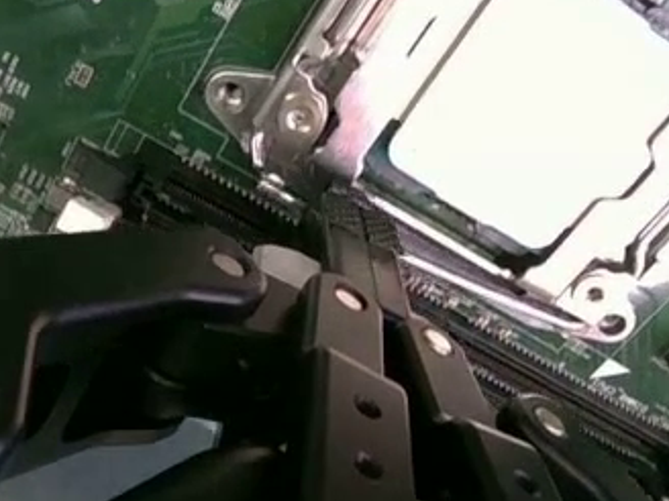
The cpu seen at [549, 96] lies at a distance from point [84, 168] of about 3.2in.
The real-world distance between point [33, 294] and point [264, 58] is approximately 3.0in.
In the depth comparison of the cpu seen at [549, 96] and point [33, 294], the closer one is point [33, 294].
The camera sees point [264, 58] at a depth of 5.8in.
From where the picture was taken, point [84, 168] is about 5.5in away.
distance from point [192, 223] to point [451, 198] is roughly 1.9in
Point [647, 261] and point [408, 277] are 1.8in apart.
